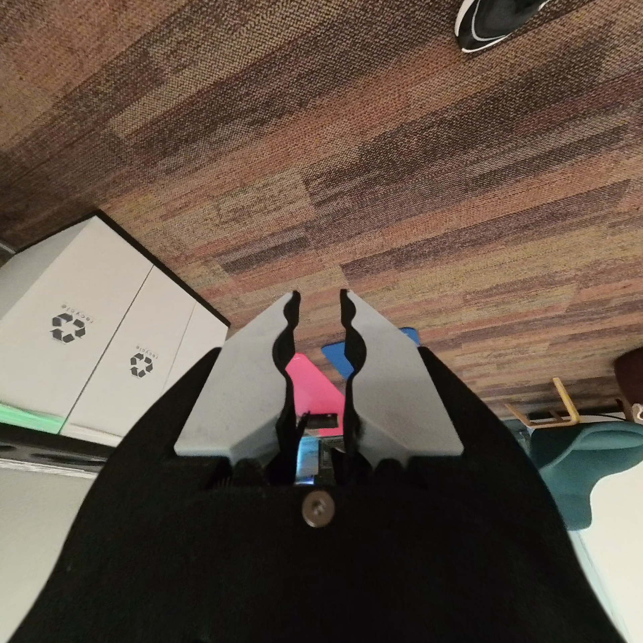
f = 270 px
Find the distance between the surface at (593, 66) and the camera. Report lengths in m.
roughly 0.67 metres
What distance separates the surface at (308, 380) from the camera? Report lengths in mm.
roughly 2142 millimetres
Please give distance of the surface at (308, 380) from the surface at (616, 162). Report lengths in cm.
roughly 192 centimetres
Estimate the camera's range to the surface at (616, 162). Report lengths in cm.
roughly 84 centimetres
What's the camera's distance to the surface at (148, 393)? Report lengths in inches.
roughly 40 inches
